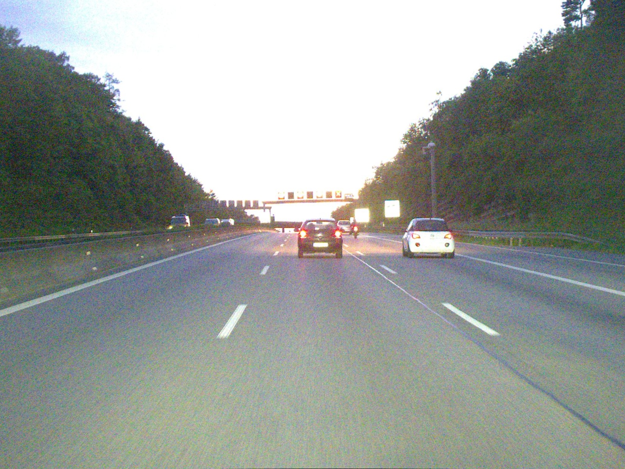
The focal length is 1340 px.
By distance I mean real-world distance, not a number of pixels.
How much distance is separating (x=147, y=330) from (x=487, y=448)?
9.57 m

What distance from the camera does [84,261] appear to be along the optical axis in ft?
105

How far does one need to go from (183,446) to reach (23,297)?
52.7ft

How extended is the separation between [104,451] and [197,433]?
0.81m

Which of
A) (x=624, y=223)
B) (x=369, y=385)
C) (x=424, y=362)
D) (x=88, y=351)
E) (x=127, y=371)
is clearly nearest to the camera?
(x=369, y=385)

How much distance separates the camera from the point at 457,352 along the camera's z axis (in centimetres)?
1494

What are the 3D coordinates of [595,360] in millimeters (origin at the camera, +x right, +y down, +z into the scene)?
(2964, 1306, 13980)

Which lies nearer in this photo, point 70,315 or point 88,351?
point 88,351

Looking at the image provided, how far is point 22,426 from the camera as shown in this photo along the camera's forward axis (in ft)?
31.6

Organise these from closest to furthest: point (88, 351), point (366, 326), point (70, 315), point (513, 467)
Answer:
point (513, 467)
point (88, 351)
point (366, 326)
point (70, 315)

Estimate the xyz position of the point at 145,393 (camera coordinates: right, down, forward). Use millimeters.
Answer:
(-1412, 1341, 11381)

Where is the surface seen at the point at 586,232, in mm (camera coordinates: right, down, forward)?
(13398, -90, 65256)

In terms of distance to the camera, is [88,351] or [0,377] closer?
[0,377]

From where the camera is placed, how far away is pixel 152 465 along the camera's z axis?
813cm

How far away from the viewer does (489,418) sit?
10.00 m

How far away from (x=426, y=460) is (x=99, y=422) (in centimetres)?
273

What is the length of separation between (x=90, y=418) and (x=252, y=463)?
85.6 inches

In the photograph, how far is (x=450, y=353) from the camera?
14.7 meters

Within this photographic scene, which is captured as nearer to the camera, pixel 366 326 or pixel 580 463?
pixel 580 463

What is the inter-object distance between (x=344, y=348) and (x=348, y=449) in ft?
21.3

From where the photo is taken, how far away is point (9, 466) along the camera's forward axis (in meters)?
8.23

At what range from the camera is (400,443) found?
352 inches

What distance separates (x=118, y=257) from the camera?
37197 millimetres
